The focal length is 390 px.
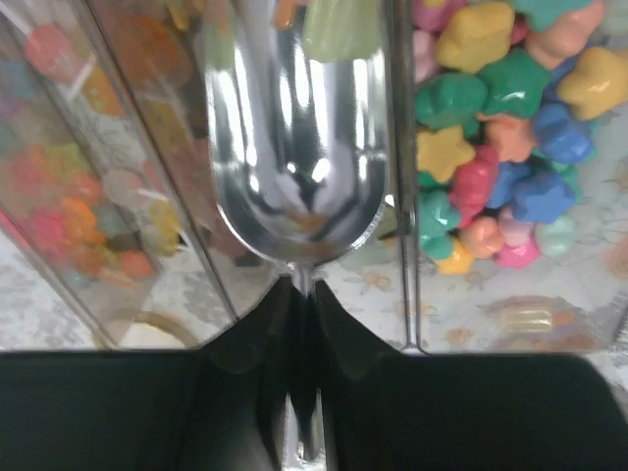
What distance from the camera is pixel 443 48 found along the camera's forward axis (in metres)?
0.122

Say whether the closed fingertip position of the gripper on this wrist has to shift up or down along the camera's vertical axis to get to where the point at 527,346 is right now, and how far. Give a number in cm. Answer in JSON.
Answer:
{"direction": "down", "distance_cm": 5.4}

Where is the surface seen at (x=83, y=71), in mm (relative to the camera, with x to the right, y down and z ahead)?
(-97, -73, 166)

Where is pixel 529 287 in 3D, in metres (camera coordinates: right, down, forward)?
(0.129, 0.028, 0.221)

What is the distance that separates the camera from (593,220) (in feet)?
0.615

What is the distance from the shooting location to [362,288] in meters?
0.241

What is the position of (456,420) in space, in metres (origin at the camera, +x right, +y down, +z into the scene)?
(0.012, 0.015, 0.031)

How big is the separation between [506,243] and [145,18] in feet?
0.598

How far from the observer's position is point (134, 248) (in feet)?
0.775

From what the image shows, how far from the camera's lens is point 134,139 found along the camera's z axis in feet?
0.632

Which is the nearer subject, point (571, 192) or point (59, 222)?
point (571, 192)

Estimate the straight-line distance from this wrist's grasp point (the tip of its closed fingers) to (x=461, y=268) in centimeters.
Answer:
9.5

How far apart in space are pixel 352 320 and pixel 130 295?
0.195m

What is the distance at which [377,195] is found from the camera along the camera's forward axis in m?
0.122

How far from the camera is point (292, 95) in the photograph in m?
0.115

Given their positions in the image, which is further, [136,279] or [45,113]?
[136,279]

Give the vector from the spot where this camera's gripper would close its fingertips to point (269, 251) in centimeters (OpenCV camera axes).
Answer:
(-1.1, -1.4, -2.2)

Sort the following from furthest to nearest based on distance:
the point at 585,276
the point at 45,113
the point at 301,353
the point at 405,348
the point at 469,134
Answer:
the point at 405,348 → the point at 585,276 → the point at 45,113 → the point at 469,134 → the point at 301,353

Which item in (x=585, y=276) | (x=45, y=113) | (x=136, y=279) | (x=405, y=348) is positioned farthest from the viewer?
(x=405, y=348)

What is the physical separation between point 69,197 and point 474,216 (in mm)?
211

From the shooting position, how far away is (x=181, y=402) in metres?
0.033

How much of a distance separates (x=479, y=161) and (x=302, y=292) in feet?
0.275

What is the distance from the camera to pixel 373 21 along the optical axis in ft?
0.351

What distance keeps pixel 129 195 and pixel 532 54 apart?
195 millimetres

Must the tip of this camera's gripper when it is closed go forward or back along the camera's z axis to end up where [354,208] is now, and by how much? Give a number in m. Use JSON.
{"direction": "back", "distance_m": 0.026}

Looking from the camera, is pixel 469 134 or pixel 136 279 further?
pixel 136 279

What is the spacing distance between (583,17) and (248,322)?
133 millimetres
